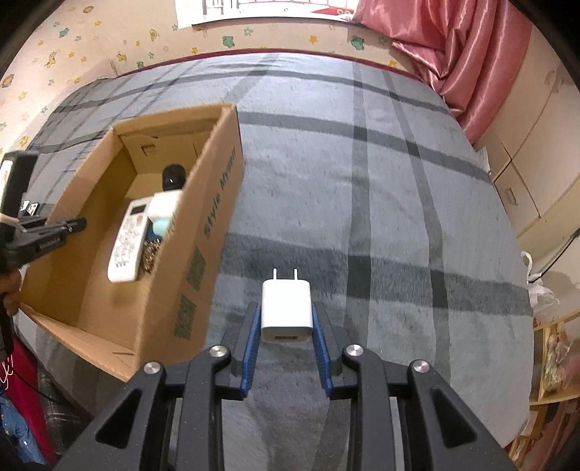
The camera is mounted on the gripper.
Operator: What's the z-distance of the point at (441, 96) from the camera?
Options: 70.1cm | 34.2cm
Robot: 70.1cm
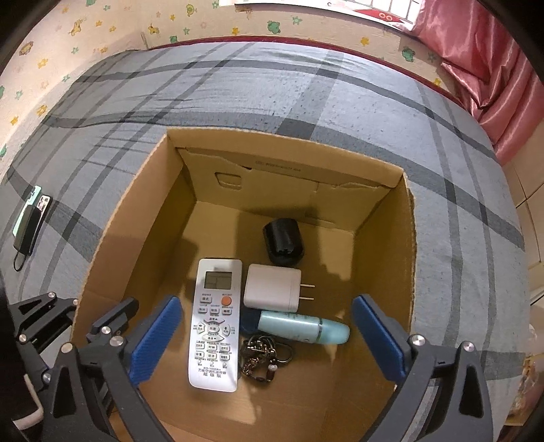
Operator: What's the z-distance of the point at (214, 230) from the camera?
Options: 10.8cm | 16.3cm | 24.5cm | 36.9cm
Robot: 24.5cm
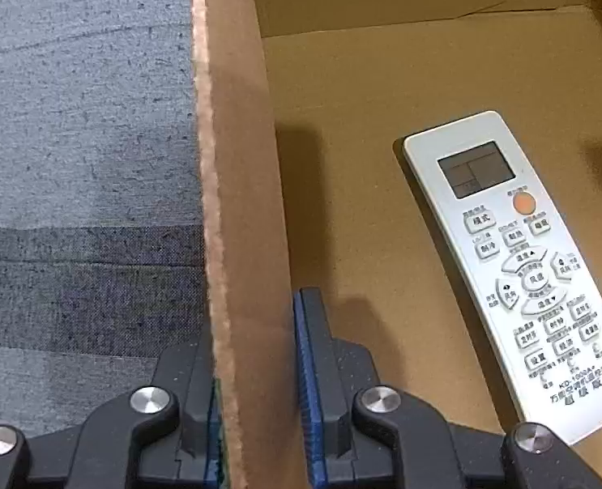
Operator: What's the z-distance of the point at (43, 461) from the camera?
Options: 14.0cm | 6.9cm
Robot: 6.9cm
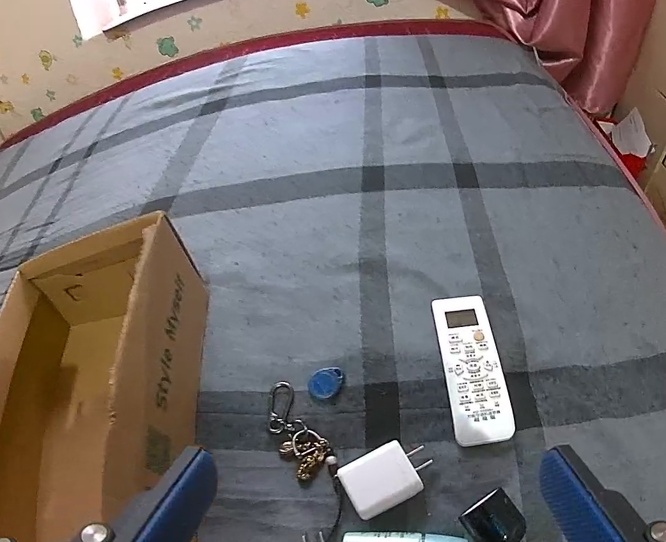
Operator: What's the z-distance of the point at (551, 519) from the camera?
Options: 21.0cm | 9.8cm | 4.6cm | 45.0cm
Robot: 21.0cm
